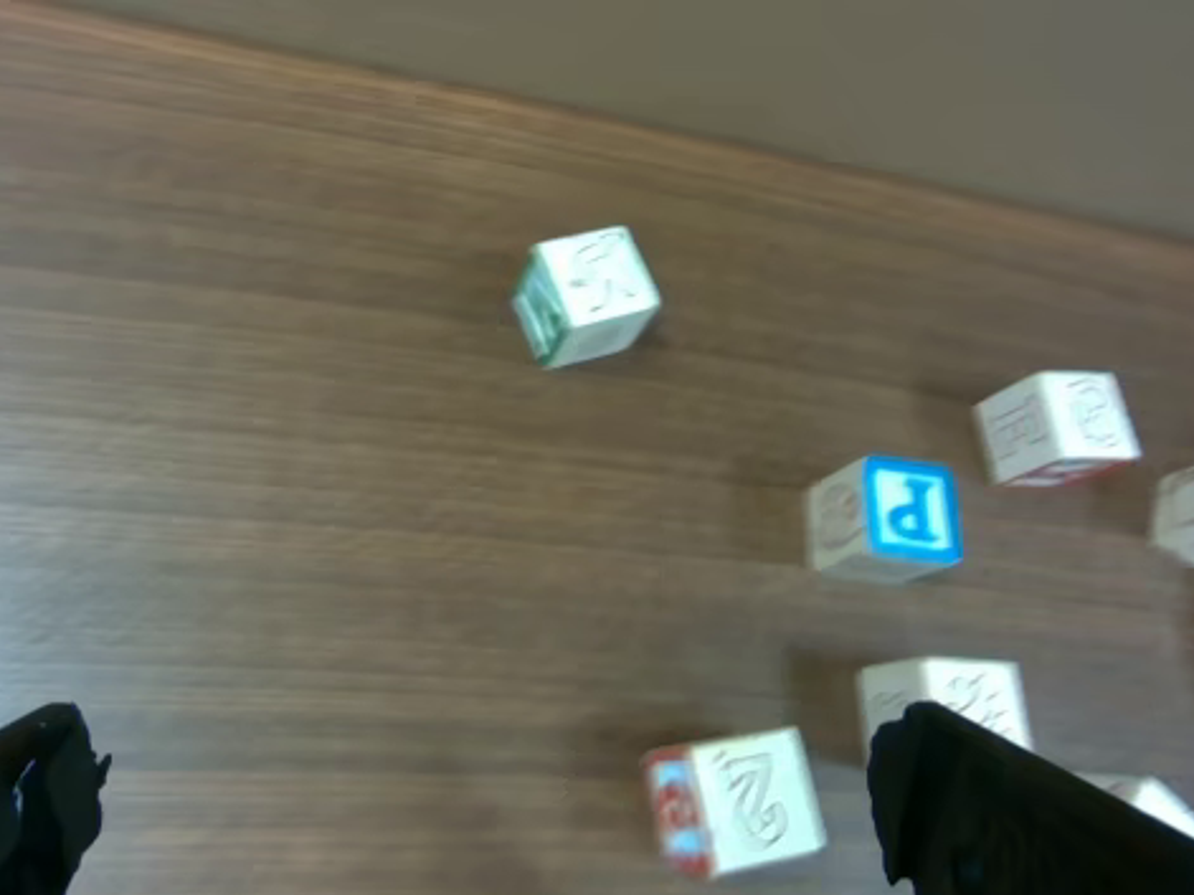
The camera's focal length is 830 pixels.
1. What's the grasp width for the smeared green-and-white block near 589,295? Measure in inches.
It's about 1.7 inches across.
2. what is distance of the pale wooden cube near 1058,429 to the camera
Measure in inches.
10.3 inches or so.
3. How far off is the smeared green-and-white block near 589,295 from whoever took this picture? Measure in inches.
Close to 9.6 inches.
